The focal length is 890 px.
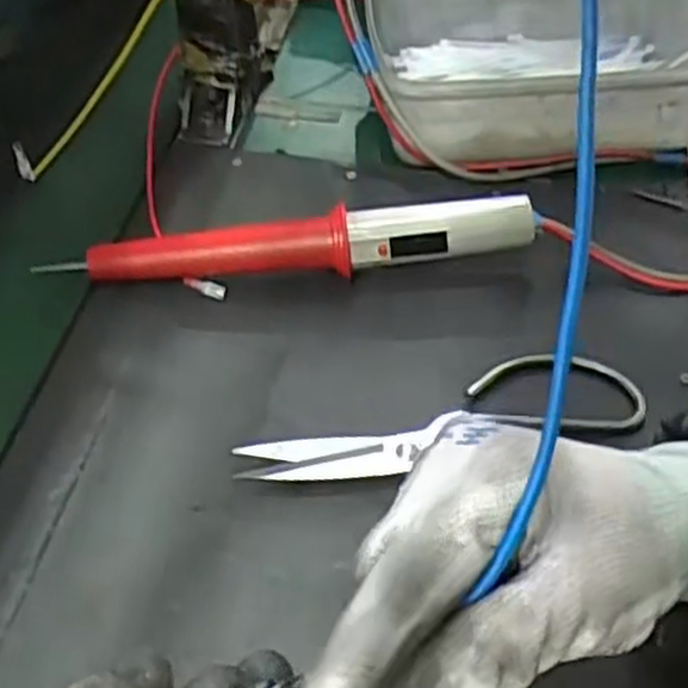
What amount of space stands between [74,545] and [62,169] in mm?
311

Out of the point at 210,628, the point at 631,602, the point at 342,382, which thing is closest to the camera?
the point at 631,602

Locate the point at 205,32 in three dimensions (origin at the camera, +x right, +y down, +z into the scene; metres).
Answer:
(-0.089, -0.201, 0.579)

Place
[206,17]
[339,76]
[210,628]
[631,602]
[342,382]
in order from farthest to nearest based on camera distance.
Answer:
[339,76] > [206,17] > [342,382] > [210,628] > [631,602]

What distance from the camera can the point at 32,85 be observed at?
2.379ft

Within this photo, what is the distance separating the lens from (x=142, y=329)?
0.493m

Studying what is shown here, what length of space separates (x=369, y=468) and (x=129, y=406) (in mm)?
131

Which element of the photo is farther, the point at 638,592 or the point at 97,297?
the point at 97,297

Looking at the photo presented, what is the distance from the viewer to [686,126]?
57.7 centimetres

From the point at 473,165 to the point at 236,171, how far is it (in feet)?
0.514

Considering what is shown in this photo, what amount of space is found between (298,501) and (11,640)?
138 mm

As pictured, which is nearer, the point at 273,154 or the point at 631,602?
the point at 631,602

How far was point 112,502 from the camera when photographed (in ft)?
1.395

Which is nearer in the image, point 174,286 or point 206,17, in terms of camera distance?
point 174,286

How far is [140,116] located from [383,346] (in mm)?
268

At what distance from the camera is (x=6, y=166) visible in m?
0.625

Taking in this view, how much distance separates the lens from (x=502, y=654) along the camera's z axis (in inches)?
8.92

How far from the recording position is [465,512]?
234mm

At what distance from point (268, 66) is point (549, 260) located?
287 mm

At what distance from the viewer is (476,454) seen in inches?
9.65

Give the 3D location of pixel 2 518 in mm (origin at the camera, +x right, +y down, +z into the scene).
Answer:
(-161, 82, 421)

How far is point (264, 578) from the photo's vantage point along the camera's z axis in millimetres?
400

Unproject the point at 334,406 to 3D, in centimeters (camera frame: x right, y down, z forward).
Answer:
(-0.5, 3.2, 45.8)
